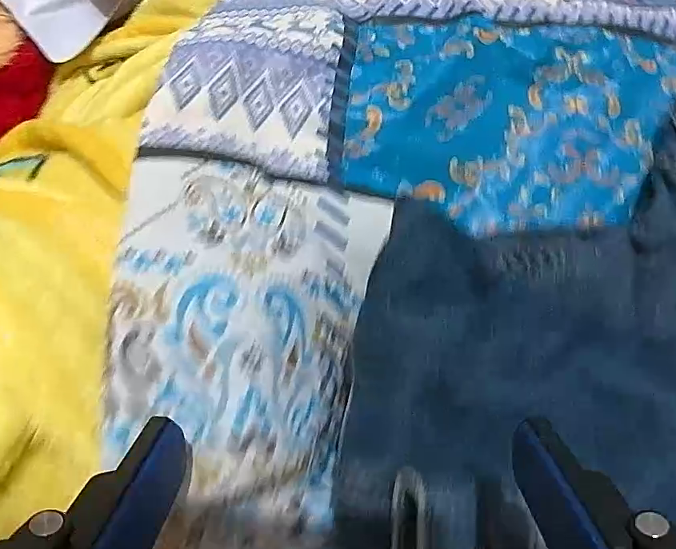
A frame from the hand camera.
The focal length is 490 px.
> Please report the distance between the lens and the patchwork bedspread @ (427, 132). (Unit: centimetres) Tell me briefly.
From where the picture was taken, the patchwork bedspread @ (427, 132) is about 22.3 cm away.
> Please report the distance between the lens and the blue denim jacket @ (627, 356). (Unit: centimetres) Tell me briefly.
From where the picture was taken, the blue denim jacket @ (627, 356) is about 17.4 cm away.
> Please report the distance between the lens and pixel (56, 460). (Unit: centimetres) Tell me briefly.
From where the picture was taken, pixel (56, 460) is about 12.0 cm away.
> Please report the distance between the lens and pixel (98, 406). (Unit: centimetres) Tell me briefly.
From where the picture was taken, pixel (98, 406) is about 12.2 cm away.
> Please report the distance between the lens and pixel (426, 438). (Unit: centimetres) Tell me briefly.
From where the picture was taken, pixel (426, 438) is about 14.2 cm away.
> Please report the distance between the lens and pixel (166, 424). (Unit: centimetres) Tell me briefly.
From where the picture was taken, pixel (166, 424) is about 10.1 cm away.
